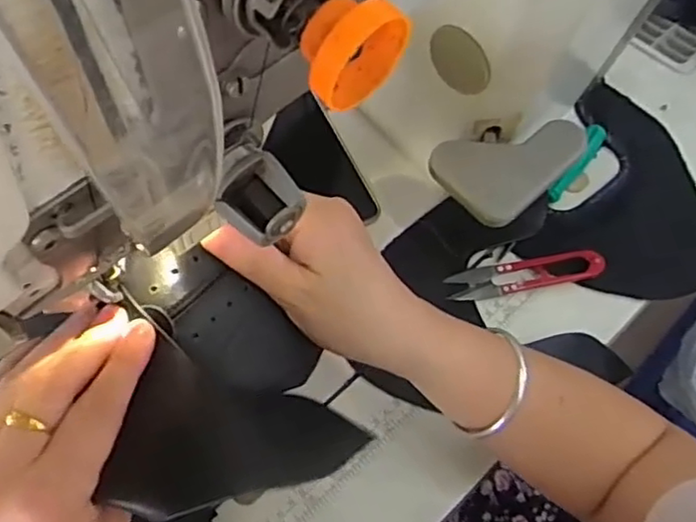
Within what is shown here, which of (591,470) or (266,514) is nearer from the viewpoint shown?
(591,470)

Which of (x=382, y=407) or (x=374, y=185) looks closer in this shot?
(x=382, y=407)

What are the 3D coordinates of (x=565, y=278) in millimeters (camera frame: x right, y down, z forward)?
(164, 13, 496)

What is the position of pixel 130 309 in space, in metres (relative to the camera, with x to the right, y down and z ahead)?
(-0.097, 0.022, 0.287)

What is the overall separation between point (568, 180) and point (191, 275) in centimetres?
34.7

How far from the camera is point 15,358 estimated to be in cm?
27.3

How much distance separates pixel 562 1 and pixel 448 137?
0.136 meters

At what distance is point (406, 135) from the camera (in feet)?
1.691

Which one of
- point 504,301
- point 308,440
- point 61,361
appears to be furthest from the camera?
point 504,301

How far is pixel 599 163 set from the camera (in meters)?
0.548

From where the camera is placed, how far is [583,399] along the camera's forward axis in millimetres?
363

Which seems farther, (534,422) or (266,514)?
(266,514)

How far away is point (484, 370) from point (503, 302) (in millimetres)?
166

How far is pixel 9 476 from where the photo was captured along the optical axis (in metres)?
0.232

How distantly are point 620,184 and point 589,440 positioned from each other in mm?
249

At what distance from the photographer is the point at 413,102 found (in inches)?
19.22

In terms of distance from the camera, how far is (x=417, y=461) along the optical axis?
0.437 m

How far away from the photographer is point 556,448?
0.375m

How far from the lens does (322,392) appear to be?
478mm

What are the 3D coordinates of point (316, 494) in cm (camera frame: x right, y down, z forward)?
(-2.1, 15.7, 43.2)

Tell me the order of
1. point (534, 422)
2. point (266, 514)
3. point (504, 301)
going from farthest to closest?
point (504, 301) → point (266, 514) → point (534, 422)

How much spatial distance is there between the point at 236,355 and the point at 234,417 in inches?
1.33

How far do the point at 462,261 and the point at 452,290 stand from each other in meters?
0.025
